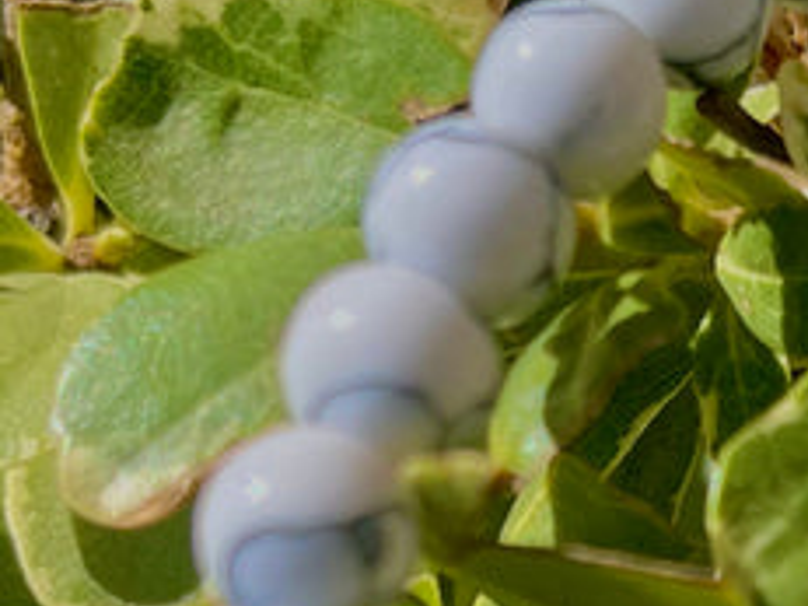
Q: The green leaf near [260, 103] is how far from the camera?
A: 16.2 cm.
